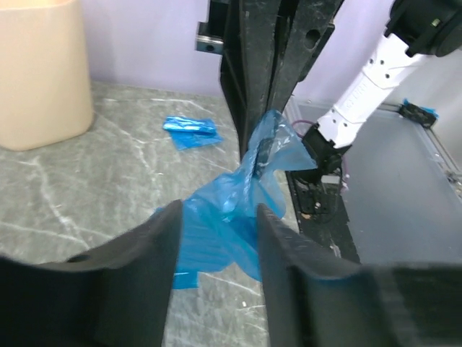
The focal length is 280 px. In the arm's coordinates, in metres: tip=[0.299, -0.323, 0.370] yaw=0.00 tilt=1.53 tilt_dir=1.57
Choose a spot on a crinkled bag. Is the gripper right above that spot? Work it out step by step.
Crinkled bag: pixel (219, 213)
Spot straight below the gripper: (213, 225)
Gap right in the picture ~ 0.002 m
Gap up in the picture ~ 0.005 m
Picture right, in the arm's axes = (cos(yaw), sin(yaw)) = (cos(0.00), sin(0.00)) = (1.000, 0.000)
Picture up, in the arm's axes = (-sin(yaw), cos(yaw)) = (0.000, 1.000)
Move = gap right * picture right + gap up * picture up = 0.002 * (1.000, 0.000) + 0.005 * (0.000, 1.000) = (0.002, 0.005) m
Goal = tip + move = (0.299, -0.323) + (0.002, 0.005) = (0.301, -0.318) m
Distance to move = sqrt(0.002**2 + 0.005**2) = 0.005 m
Lined up (within 0.02 m)? 0.005 < 0.02, so yes
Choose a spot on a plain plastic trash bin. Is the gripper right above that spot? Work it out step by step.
Plain plastic trash bin: pixel (45, 93)
Spot straight below the gripper: (213, 225)
Gap right in the picture ~ -0.263 m
Gap up in the picture ~ 0.300 m
Picture right, in the arm's axes = (cos(yaw), sin(yaw)) = (cos(0.00), sin(0.00)) = (1.000, 0.000)
Picture up, in the arm's axes = (-sin(yaw), cos(yaw)) = (0.000, 1.000)
Move = gap right * picture right + gap up * picture up = -0.263 * (1.000, 0.000) + 0.300 * (0.000, 1.000) = (-0.263, 0.300) m
Goal = tip + move = (0.299, -0.323) + (-0.263, 0.300) = (0.036, -0.023) m
Distance to move = sqrt((-0.263)**2 + 0.300**2) = 0.399 m
Lined up (within 0.02 m)? 0.399 >= 0.02, so no
